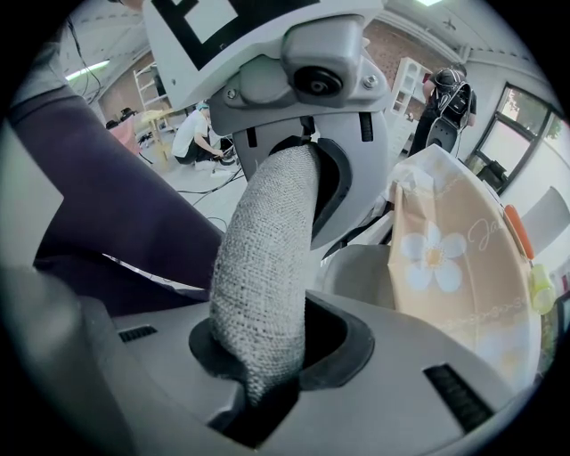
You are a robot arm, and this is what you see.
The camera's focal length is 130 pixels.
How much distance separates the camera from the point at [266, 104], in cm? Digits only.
8.0
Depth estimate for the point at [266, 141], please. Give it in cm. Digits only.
10.2
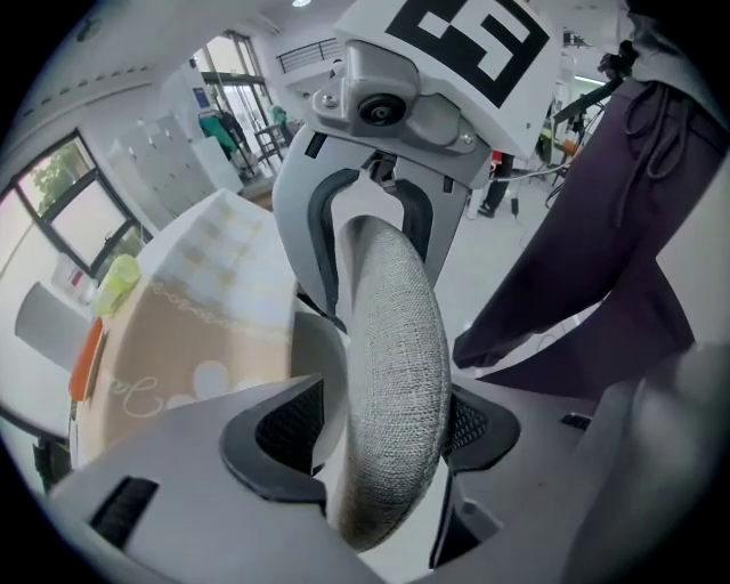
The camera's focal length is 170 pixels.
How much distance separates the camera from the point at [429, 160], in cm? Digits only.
9.2
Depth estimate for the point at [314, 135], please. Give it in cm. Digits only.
7.9
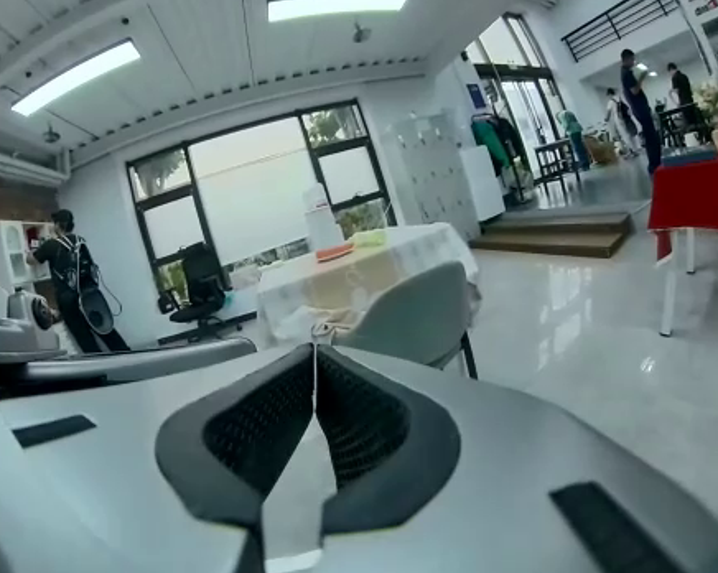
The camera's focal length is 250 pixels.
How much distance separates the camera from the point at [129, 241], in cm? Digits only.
229.8
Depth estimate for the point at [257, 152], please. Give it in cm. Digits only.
281.8
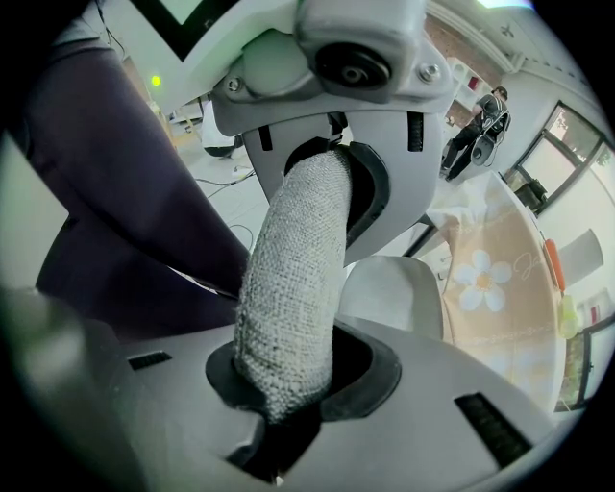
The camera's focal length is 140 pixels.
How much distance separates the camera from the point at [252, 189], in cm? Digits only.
113.4
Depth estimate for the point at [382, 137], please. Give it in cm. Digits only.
6.7
